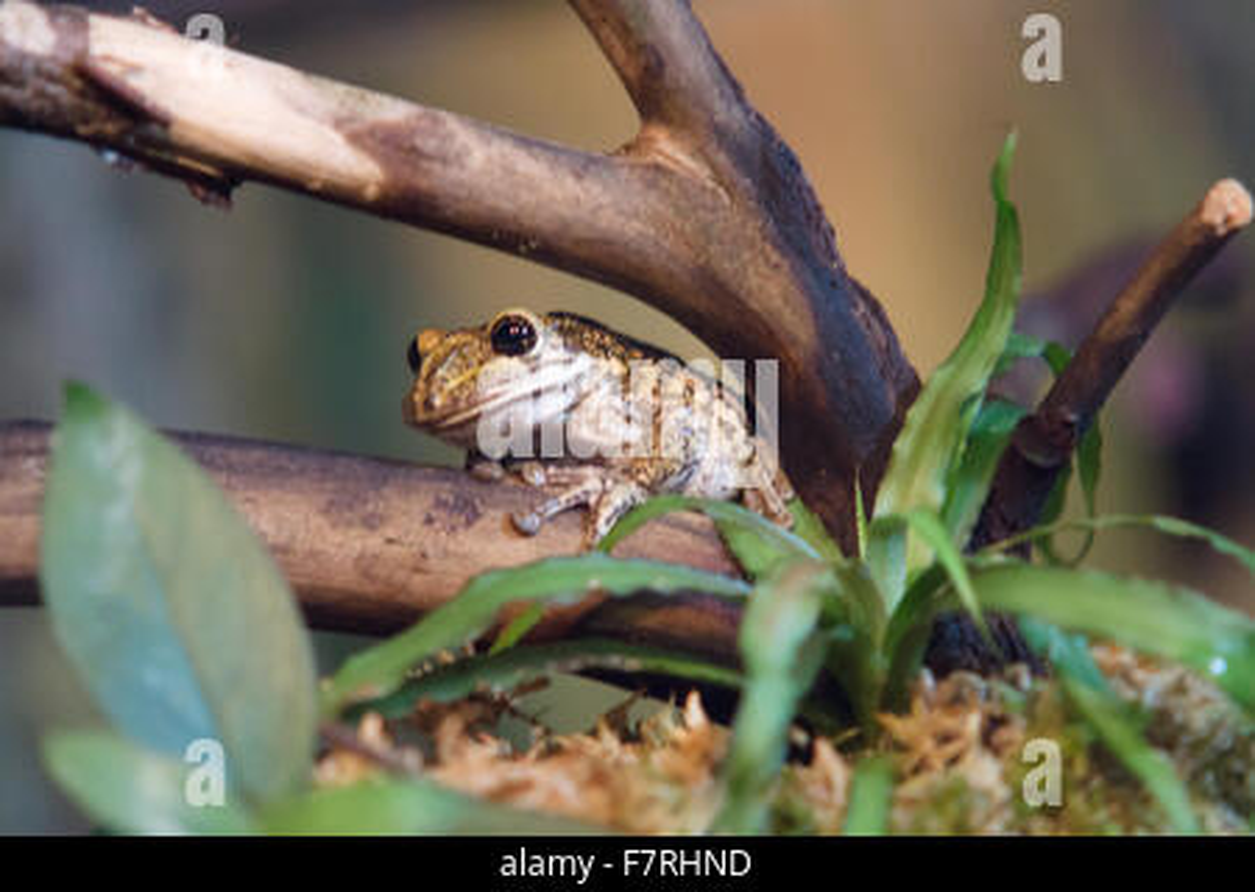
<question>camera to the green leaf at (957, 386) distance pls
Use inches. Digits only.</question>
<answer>9.6</answer>
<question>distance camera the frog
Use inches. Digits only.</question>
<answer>11.7</answer>
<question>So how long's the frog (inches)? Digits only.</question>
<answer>2.6</answer>
